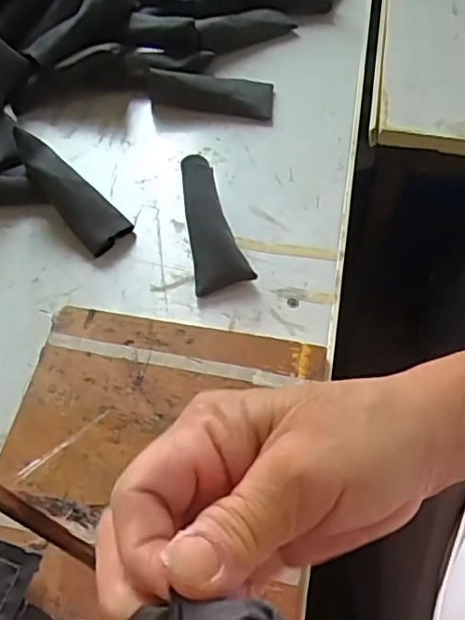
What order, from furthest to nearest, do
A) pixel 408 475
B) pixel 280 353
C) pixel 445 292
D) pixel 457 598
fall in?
1. pixel 445 292
2. pixel 280 353
3. pixel 457 598
4. pixel 408 475

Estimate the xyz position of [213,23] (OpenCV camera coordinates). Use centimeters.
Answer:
(-1.7, -25.4, 53.2)

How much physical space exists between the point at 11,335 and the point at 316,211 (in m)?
0.236

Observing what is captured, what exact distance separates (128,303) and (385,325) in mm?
651

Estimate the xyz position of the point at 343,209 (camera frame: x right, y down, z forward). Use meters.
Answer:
(0.085, -0.076, 0.461)

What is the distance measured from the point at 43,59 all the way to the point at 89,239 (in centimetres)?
17.9

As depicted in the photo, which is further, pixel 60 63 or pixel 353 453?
pixel 60 63

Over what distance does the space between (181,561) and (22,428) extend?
226 mm

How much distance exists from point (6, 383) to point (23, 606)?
13.9 centimetres

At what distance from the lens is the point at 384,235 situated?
883 millimetres

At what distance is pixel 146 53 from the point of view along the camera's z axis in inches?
21.00

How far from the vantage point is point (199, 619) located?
6.49 inches

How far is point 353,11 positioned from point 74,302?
405mm

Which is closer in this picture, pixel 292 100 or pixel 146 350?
pixel 146 350

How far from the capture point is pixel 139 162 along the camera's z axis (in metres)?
0.495

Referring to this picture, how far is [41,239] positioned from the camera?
450mm

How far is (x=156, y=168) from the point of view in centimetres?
49.1

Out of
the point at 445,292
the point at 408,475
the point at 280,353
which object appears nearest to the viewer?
the point at 408,475

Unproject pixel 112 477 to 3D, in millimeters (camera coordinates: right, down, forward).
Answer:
(-67, 93, 351)

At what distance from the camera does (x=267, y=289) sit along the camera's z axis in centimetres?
42.7

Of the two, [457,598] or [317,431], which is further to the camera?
[457,598]

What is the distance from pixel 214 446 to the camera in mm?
195

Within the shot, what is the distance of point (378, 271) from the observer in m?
0.933
